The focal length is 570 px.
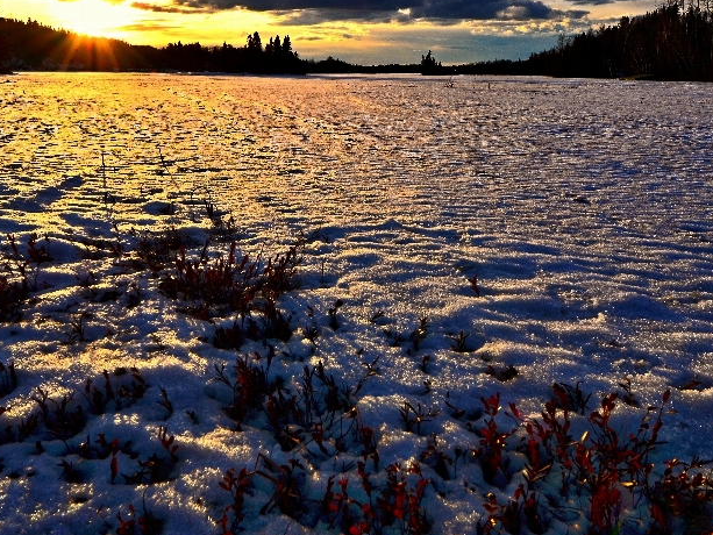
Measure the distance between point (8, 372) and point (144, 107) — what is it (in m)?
18.7

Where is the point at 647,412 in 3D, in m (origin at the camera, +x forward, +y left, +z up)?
(3.56, -1.76, -0.87)

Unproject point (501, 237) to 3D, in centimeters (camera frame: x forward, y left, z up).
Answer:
(697, -176, 37)

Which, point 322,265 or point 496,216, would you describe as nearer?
point 322,265

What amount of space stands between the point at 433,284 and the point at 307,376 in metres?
2.09

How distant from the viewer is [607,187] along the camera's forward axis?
31.3 ft

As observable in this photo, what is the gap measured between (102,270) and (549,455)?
4450 mm

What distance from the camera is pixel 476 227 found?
7.38 m

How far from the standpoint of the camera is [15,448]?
3.20 meters

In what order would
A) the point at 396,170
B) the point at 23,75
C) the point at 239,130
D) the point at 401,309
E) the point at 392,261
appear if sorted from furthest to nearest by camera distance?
1. the point at 23,75
2. the point at 239,130
3. the point at 396,170
4. the point at 392,261
5. the point at 401,309

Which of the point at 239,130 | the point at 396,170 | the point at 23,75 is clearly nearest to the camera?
the point at 396,170

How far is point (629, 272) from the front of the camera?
5.93 meters

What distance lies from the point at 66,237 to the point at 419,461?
16.5 ft

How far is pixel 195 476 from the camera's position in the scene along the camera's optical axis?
9.98ft

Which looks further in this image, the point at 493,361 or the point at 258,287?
the point at 258,287

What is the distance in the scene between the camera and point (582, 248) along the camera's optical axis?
21.8ft

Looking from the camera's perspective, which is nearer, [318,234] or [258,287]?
[258,287]

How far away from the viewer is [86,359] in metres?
4.07

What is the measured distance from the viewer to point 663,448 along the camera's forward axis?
340cm

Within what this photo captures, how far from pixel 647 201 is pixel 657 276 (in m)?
3.28

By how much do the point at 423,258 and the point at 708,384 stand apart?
2.96 meters

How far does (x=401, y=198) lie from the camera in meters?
8.78

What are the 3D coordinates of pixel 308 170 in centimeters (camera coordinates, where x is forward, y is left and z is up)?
(1065, 91, 185)
